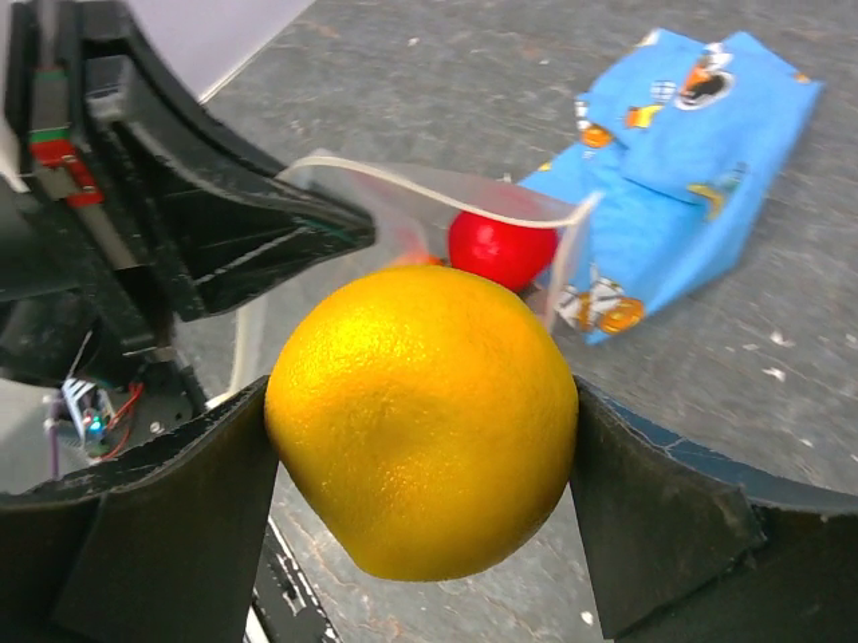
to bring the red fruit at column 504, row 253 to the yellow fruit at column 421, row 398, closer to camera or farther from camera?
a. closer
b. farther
a
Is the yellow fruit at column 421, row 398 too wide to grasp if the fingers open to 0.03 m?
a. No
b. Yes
b
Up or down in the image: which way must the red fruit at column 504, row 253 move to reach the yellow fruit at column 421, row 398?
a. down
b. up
a
